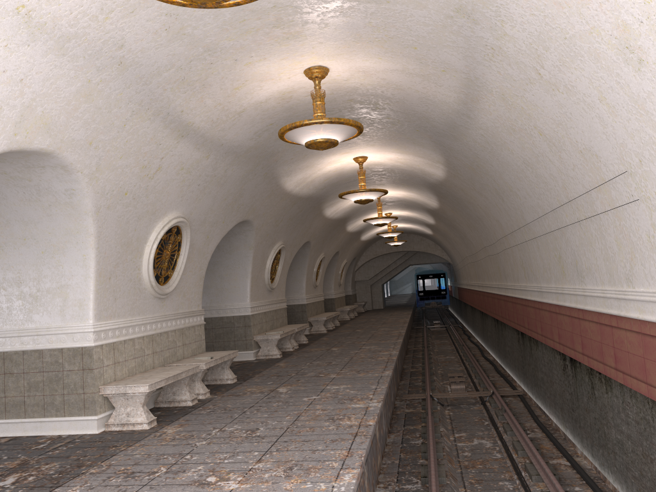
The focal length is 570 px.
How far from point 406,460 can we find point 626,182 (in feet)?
16.3

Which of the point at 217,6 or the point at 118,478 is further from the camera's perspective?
the point at 118,478

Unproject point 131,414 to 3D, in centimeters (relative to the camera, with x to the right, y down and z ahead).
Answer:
(-224, 192, 647)

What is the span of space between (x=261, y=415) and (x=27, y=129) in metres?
3.95

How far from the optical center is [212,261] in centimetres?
1240

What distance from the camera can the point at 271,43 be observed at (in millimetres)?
5846

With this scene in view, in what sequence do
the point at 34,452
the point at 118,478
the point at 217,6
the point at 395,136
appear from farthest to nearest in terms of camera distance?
1. the point at 395,136
2. the point at 34,452
3. the point at 118,478
4. the point at 217,6

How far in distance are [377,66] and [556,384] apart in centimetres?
574

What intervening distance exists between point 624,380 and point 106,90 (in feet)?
18.4

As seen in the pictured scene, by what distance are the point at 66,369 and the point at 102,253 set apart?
4.53 ft

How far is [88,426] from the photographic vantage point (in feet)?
21.0

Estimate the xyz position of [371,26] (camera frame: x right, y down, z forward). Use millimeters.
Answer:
(419, -2127, 5507)

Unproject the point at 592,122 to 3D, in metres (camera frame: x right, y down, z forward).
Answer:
(2.13, -1.00, 4.57)

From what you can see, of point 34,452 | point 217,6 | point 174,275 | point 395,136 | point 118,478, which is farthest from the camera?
point 395,136

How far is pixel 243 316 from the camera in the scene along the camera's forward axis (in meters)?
12.4

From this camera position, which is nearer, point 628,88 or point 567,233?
point 628,88

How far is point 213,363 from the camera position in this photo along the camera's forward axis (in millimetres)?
8375

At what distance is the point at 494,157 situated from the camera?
7.88 meters

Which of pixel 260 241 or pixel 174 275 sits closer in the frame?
pixel 174 275

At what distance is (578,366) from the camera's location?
7.52 meters

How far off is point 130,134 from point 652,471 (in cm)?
609

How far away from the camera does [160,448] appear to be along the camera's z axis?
18.2 ft

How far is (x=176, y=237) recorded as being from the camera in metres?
8.30
